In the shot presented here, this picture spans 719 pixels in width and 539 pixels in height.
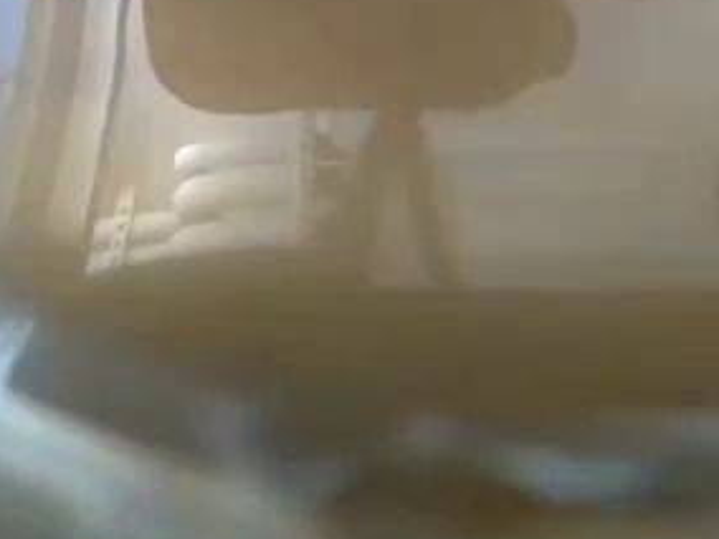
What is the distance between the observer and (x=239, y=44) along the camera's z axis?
0.698ft

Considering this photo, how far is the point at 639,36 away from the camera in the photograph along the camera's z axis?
0.707ft

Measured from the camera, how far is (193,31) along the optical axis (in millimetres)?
215

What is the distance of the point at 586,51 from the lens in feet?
0.694

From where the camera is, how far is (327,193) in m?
0.187

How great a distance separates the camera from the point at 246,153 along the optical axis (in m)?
0.194

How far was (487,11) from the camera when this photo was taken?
218 mm

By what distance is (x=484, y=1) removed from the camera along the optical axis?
0.721 ft

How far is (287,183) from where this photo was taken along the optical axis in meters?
0.189
